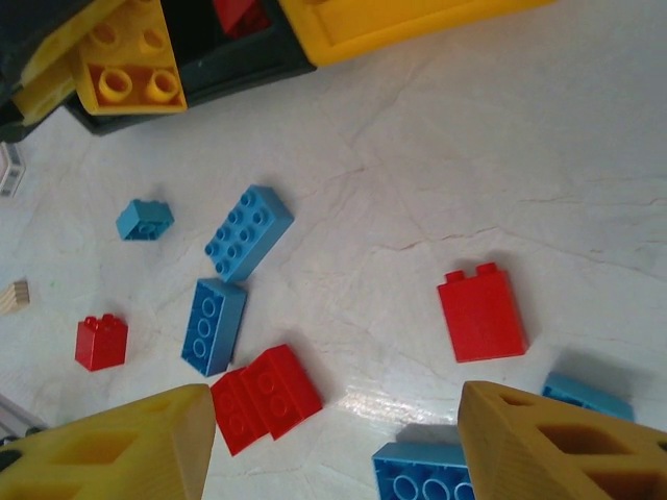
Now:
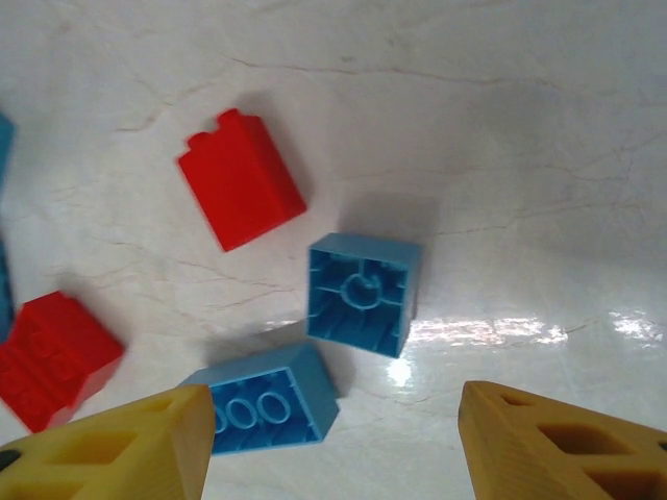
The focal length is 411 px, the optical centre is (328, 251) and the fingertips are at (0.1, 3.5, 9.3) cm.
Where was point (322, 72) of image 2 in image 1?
[571, 254]
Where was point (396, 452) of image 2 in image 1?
out of view
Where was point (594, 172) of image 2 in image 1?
out of view
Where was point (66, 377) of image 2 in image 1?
[280, 414]
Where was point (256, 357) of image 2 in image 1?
[441, 447]
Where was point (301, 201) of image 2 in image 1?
[527, 340]
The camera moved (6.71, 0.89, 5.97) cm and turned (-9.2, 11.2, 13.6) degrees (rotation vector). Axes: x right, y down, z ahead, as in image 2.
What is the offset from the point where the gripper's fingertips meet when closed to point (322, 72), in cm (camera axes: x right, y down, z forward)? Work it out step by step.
Match in image 1: (571, 254)
Lens distortion: small
Without the rotation = (571, 254) rotated by (9.2, -11.2, -13.6) degrees = (464, 146)
Disparity in x = 464 - 322 = 142 px
Pixels from centre = 464 - 328 = 136 px
Depth = (focal length · move right - pixels from centre · move ahead) / disparity = (411 · 6.71 - 136 · 5.97) / 142 = (2757.81 - 811.92) / 142 = 1945.89 / 142 = 13.7 cm
Right of the camera = (x - centre x) · depth / focal length = (322 - 328) · 13.7 / 411 = -0.2 cm
Down from the camera = (y - centre y) · depth / focal length = (72 - 251) · 13.7 / 411 = -6.0 cm
Offset = (right, down, depth) - fingertips = (-0.2, -6.0, 13.7) - (0.1, 3.5, 9.3) = (-0.3, -9.5, 4.4) cm
Between the fingers? no
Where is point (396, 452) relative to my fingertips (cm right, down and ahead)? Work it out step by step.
Match in image 1: out of view, so can't triangulate
Depth ≈ 16.4 cm
Right of the camera = (x - centre x) · depth / focal length = (396 - 328) · 16.4 / 411 = 2.7 cm
Down from the camera = (y - centre y) · depth / focal length = (452 - 251) · 16.4 / 411 = 8.0 cm
Offset = (right, down, depth) - fingertips = (2.7, 8.0, 16.4) - (0.1, 3.5, 9.3) = (2.6, 4.5, 7.1) cm
Between the fingers? no
